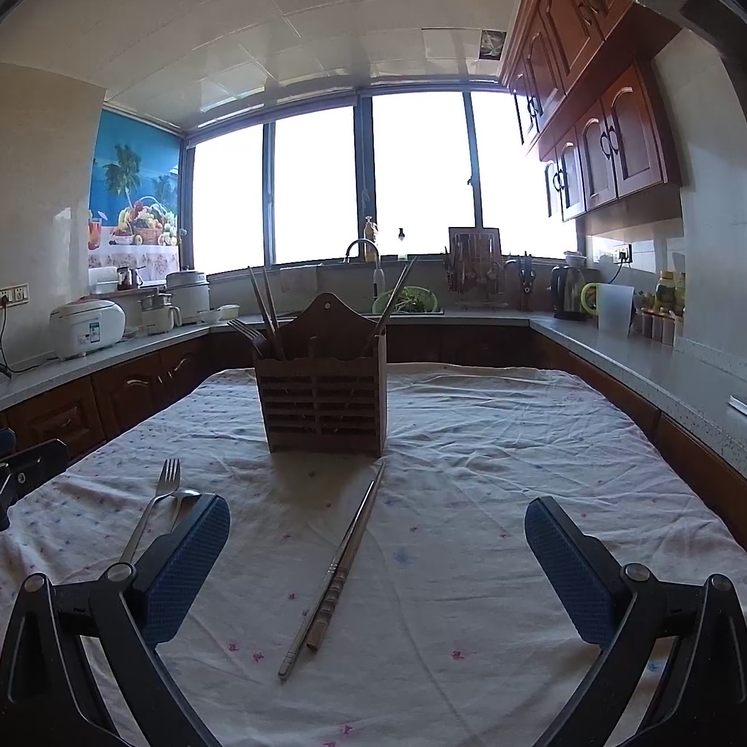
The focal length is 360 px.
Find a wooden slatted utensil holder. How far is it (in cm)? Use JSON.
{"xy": [324, 397], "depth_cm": 39.8}
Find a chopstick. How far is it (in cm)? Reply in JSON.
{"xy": [359, 520], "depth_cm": 29.4}
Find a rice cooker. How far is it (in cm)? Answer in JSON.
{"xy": [83, 327], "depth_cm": 101.8}
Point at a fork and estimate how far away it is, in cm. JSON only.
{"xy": [170, 478], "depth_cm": 35.0}
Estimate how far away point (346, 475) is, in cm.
36.9
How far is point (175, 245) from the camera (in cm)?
208.5
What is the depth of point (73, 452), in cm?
81.2
